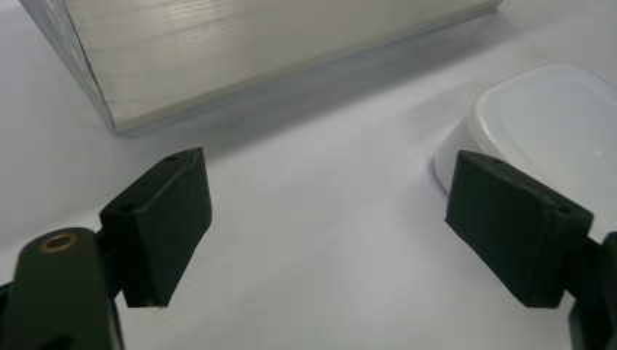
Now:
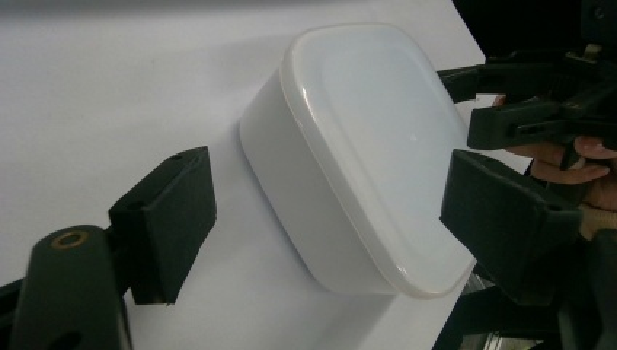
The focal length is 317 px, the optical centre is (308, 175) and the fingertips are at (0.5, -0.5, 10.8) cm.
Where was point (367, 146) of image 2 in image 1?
[548, 162]
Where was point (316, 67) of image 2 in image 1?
[494, 108]
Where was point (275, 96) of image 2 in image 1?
[461, 133]
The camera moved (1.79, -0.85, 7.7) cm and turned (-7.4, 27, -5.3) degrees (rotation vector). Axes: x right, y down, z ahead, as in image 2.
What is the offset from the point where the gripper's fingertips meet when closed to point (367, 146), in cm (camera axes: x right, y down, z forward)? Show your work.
Match in image 1: (548, 162)
Lens distortion: small
With the camera's turn undone = (548, 162) rotated by (7.4, -27, 5.3) degrees = (368, 138)
Shift in y = 138 - 146 = -8 px, too small to triangulate
Depth ≈ 12.7 cm
Right of the camera = (x - centre x) · depth / focal length = (367 - 308) · 12.7 / 317 = 2.4 cm
Down from the camera = (y - centre y) · depth / focal length = (146 - 175) · 12.7 / 317 = -1.2 cm
From the fingertips = (right, down, depth) - fingertips = (2.4, -1.2, 12.7) - (0.5, -0.5, 10.8) = (1.9, -0.7, 1.9) cm
Is that point where the fingertips would close? no
